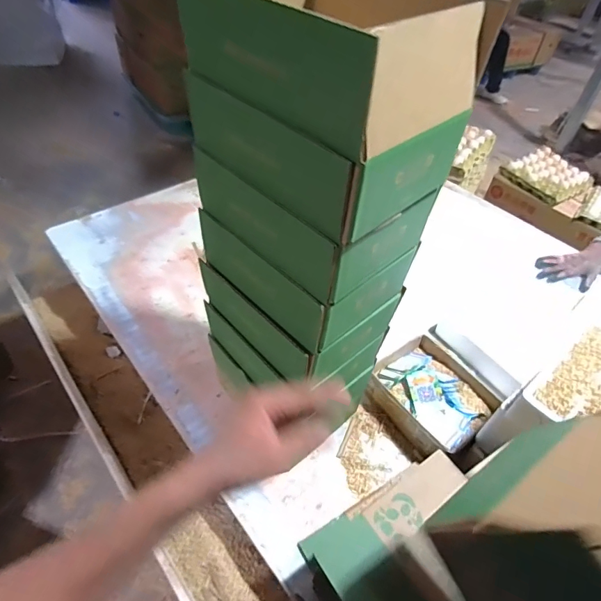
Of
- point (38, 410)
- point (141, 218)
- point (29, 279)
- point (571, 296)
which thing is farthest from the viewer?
point (29, 279)

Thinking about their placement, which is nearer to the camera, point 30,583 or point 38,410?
point 30,583

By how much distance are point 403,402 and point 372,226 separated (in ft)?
1.691

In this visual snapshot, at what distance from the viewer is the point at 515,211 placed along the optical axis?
175.3 centimetres

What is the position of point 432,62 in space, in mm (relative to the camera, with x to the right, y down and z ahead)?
(115, -207, 358)

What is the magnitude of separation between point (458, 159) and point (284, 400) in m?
1.443

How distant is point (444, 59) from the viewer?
1.208 feet

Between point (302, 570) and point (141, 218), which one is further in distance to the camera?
point (141, 218)

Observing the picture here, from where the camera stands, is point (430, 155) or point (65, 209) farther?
point (65, 209)

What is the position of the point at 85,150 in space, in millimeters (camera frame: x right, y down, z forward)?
(-1158, -809, 2218)

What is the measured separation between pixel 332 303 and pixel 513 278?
84.4 cm

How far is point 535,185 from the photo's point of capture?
5.446 ft

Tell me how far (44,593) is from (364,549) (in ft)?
1.438

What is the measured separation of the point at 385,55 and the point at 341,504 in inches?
27.92

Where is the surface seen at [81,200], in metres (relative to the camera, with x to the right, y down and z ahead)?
(-1.166, -0.532, 2.191)

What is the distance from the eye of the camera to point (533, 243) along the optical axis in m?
1.123

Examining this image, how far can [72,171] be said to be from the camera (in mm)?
2192

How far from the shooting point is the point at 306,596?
0.645 metres

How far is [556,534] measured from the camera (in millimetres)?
257

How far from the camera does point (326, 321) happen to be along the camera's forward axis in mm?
485

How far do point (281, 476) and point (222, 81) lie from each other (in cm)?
66.3

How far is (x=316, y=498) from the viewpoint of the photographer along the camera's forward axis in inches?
29.72

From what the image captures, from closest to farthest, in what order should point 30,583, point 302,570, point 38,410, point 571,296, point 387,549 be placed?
point 30,583 < point 387,549 < point 302,570 < point 571,296 < point 38,410
